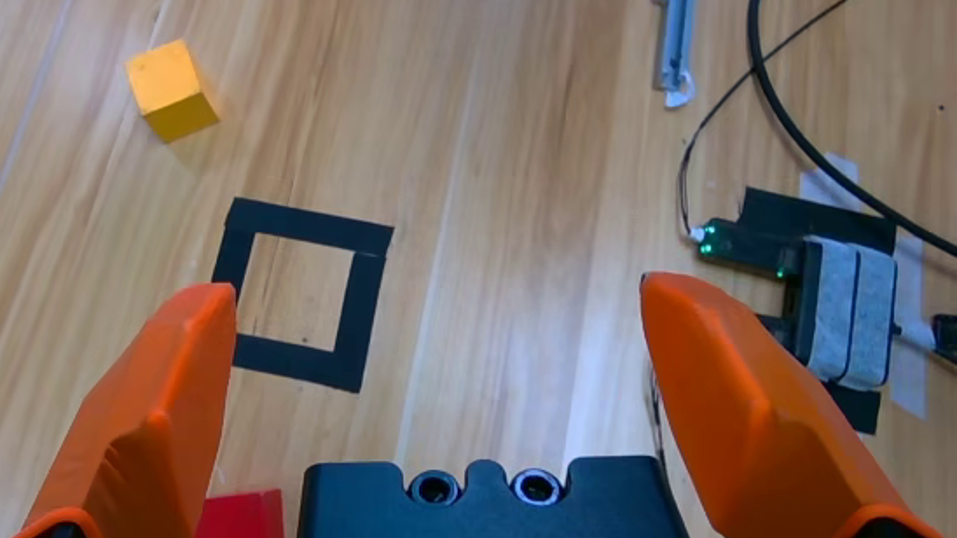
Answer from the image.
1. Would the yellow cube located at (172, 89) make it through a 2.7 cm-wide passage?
no
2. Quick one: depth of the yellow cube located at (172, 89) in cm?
40.7
